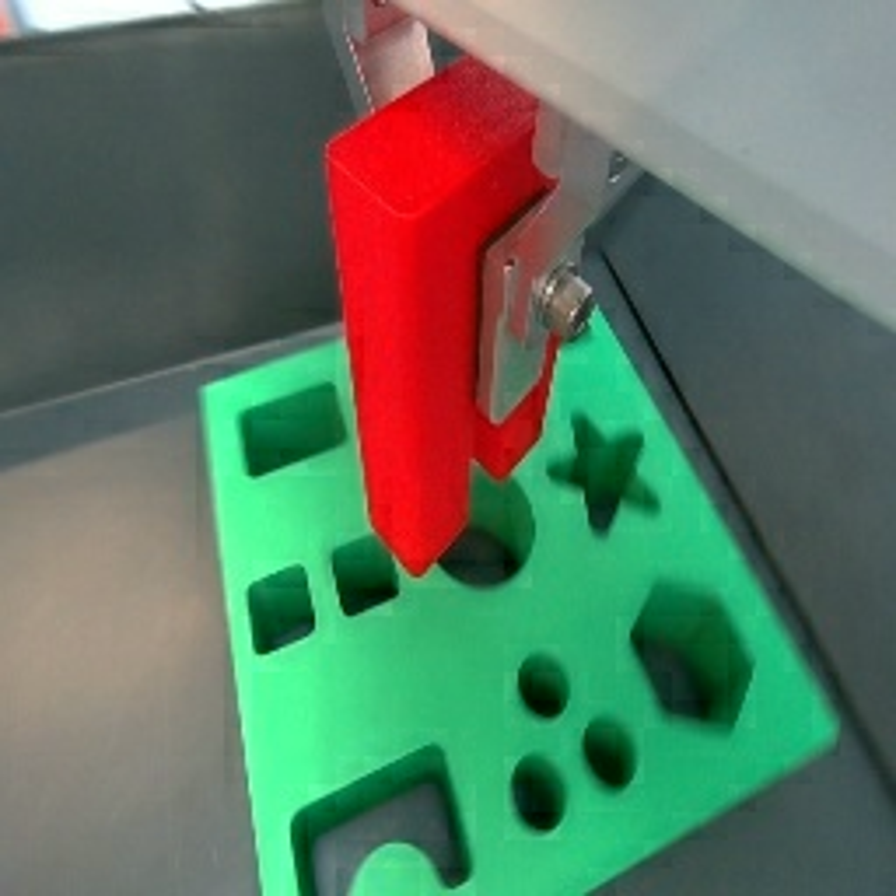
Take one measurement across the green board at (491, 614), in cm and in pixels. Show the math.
Physical size ~ 23.6 cm
Edge pixels: (231, 646), (756, 582)
Apparent size = sqrt((756 - 231)**2 + (646 - 582)**2) = 529 px
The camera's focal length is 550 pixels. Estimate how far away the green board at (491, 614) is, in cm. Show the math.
Distance from the camera = focal length * physical size / apparent size = 550 * 23.6 / 529 = 24.5 cm
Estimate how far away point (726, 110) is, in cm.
6.1
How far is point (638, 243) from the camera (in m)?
0.400
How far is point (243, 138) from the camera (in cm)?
31.5
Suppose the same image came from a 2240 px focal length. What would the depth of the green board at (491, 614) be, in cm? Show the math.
Distance from the camera = focal length * physical size / apparent size = 2240 * 23.6 / 529 = 99.9 cm
